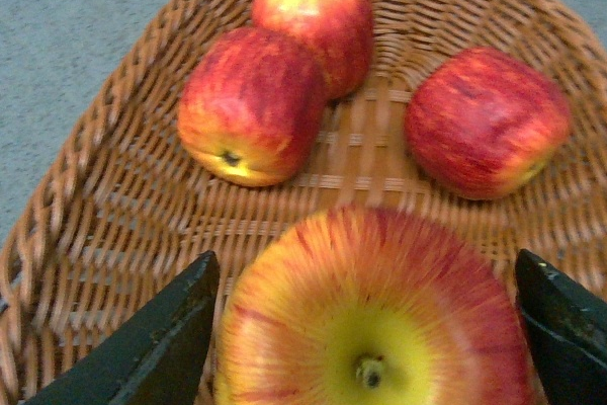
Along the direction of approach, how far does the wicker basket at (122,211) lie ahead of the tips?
around 68 millimetres
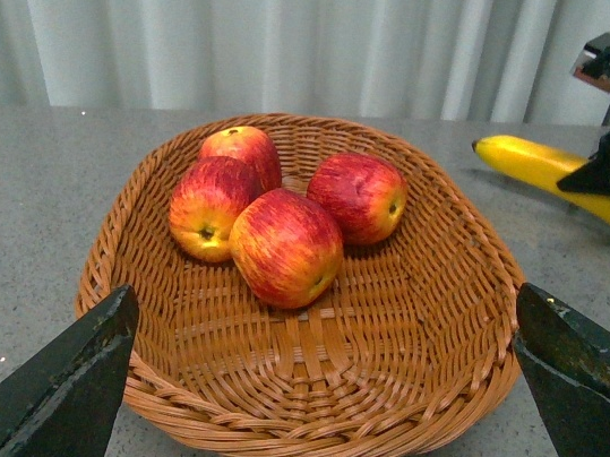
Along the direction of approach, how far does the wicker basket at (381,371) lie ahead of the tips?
around 90 millimetres
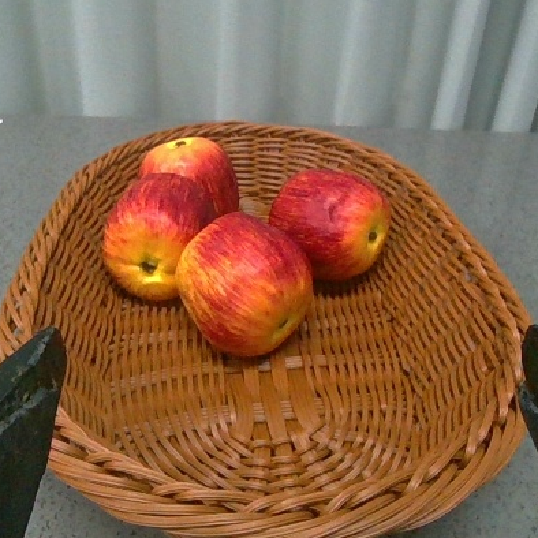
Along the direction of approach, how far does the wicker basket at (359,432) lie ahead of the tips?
around 90 millimetres
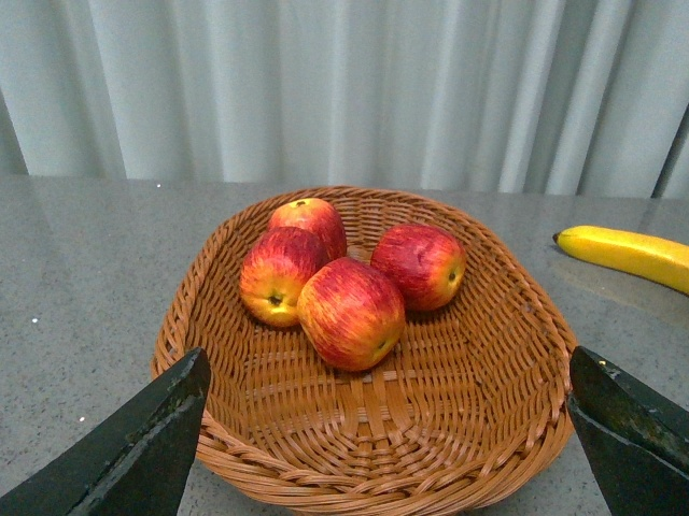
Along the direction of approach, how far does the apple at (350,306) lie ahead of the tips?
around 135 millimetres
